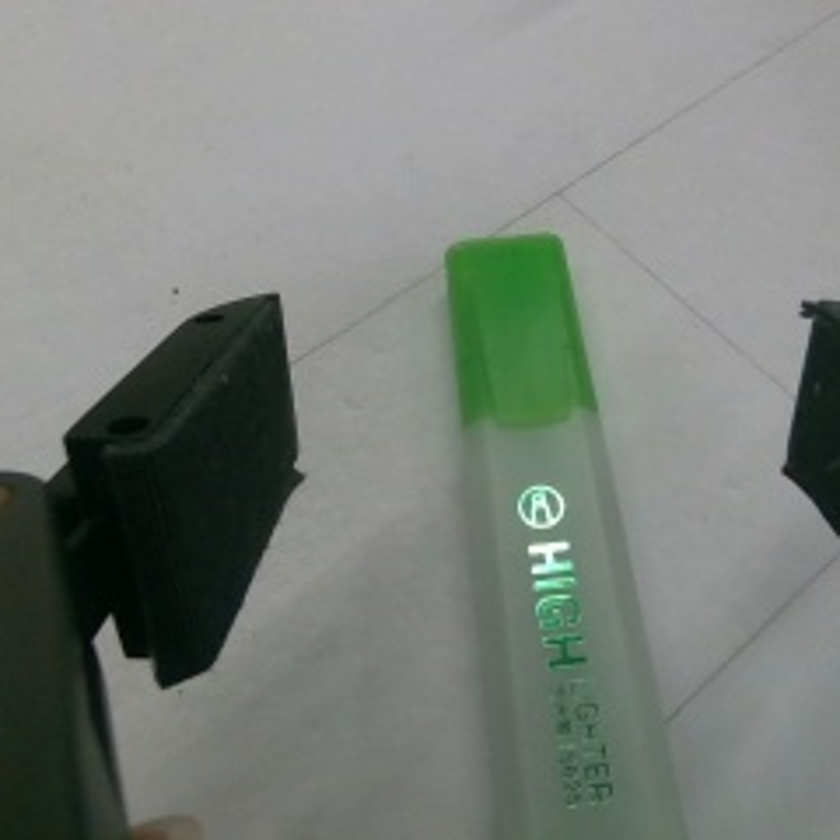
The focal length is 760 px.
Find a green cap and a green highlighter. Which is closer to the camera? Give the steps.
Green cap: at (516, 323), depth: about 14.1 cm
Green highlighter: at (589, 789), depth: about 10.5 cm
Comparison: 10.5 < 14.1
Closer to the camera: green highlighter
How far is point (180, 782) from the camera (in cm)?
11.7
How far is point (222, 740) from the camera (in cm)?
12.0
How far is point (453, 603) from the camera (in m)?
0.130
